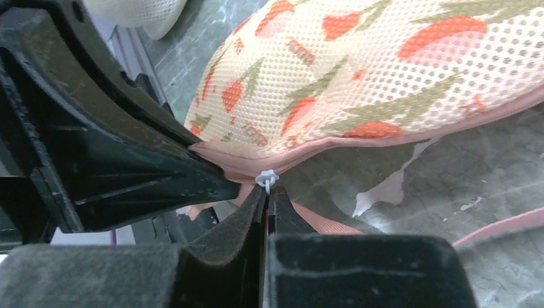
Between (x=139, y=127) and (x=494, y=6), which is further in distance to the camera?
(x=139, y=127)

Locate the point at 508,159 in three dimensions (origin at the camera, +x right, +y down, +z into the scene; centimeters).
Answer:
(10.8, 0.2, 13.8)

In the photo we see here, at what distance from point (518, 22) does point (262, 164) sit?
0.358ft

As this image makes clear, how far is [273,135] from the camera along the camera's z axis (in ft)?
0.557

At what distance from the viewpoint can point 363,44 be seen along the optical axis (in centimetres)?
14.6

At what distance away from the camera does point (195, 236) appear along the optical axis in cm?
28.5

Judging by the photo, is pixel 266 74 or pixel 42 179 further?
pixel 266 74

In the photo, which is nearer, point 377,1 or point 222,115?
point 377,1

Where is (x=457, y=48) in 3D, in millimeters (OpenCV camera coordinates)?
(69, -39, 113)

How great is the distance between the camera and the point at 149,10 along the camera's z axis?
1.173ft

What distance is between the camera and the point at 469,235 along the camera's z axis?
14.3cm

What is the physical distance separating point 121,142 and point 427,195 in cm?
14.7

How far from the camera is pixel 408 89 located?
0.396 feet

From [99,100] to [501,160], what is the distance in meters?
0.175

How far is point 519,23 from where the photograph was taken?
0.332 ft

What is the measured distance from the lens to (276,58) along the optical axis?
18.0 cm

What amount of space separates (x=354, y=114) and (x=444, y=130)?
3.5 centimetres
